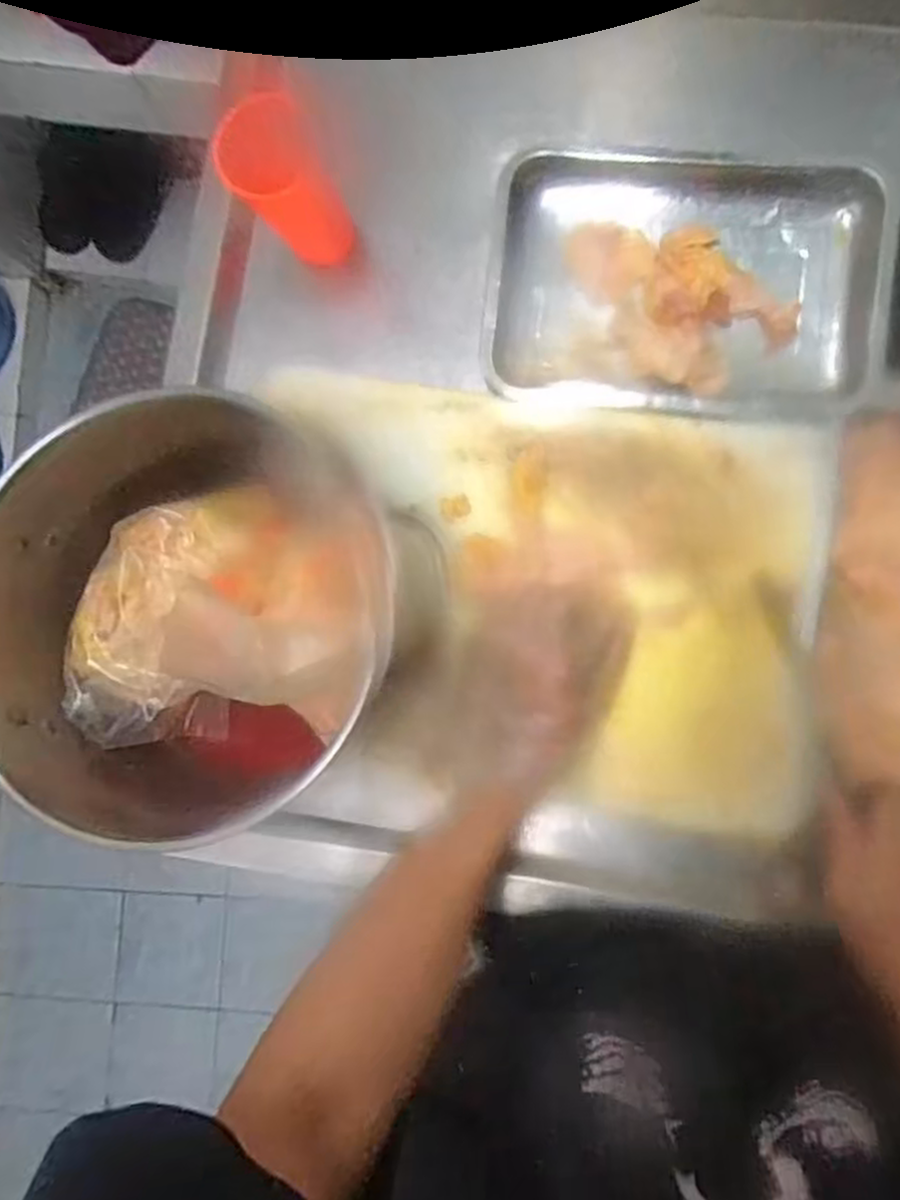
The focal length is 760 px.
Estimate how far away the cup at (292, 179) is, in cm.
56.4
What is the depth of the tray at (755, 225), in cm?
59.0
